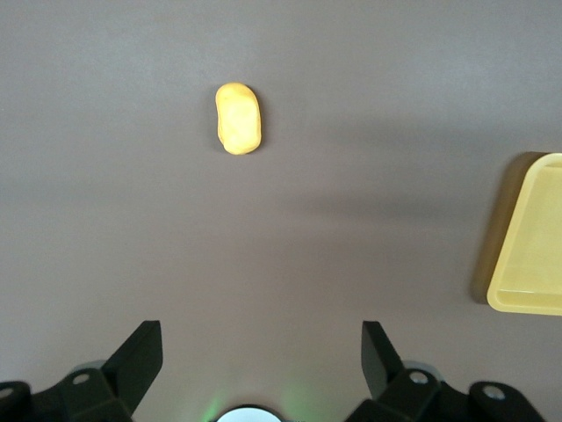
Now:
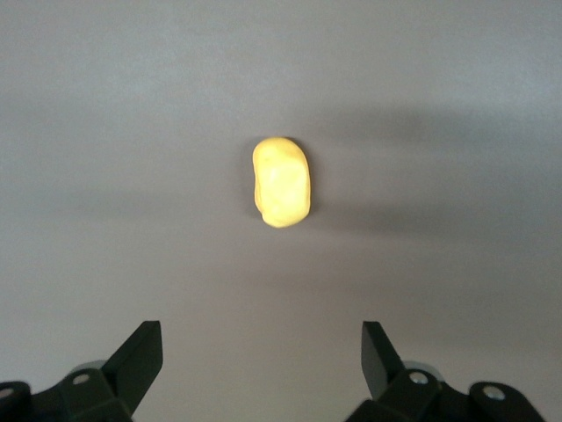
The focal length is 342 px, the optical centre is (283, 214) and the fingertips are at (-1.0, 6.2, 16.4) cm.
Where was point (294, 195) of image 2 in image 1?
[248, 126]
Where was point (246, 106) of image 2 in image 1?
[209, 59]
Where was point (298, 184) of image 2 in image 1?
[250, 117]
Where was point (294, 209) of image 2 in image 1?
[249, 139]
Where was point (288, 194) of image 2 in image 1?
[243, 125]
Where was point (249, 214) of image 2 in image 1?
[214, 148]
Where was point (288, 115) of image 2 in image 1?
[243, 67]
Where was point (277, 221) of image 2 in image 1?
[235, 148]
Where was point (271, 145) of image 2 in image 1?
[230, 87]
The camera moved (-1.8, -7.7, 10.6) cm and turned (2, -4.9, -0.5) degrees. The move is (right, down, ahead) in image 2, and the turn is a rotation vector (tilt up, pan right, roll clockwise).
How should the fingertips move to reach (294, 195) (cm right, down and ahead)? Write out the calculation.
Match in image 1: (248, 126)
Lens distortion: small
Without the rotation = (248, 126) rotated by (-2, 4.9, 0.5) degrees = (278, 139)
Shift in y = 139 - 195 = -56 px
Pixels from centre = 139 - 214 = -75 px
Depth = (focal length * move down - pixels from centre * move ahead) / shift = (342 * (-7.7) - (-75) * 10.6) / (-56) = (-2633.4 - (-795)) / (-56) = -1838.4 / (-56) = 32.8 cm
Right of the camera = (x - centre x) * depth / focal length = (294 - 283) * 32.8 / 342 = 1.1 cm
Down from the camera = (y - centre y) * depth / focal length = (195 - 214) * 32.8 / 342 = -1.8 cm
Offset = (right, down, depth) - fingertips = (1.1, -1.8, 32.8) - (-1.0, 6.2, 16.4) = (2.1, -8.0, 16.4) cm
Would closing now pinch that exact spot? no
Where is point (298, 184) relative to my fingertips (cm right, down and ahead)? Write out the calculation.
Match in image 1: (250, 117)
Lens distortion: small
Without the rotation = (250, 117) rotated by (-2, 4.9, 0.5) degrees = (280, 130)
Shift in y = 130 - 184 = -54 px
Pixels from centre = 130 - 214 = -84 px
Depth = (focal length * move down - pixels from centre * move ahead) / shift = (342 * (-7.7) - (-84) * 10.6) / (-54) = (-2633.4 - (-890.4)) / (-54) = -1743 / (-54) = 32.3 cm
Right of the camera = (x - centre x) * depth / focal length = (298 - 283) * 32.3 / 342 = 1.4 cm
Down from the camera = (y - centre y) * depth / focal length = (184 - 214) * 32.3 / 342 = -2.8 cm
Offset = (right, down, depth) - fingertips = (1.4, -2.8, 32.3) - (-1.0, 6.2, 16.4) = (2.4, -9.0, 15.9) cm
Would closing now pinch that exact spot? no
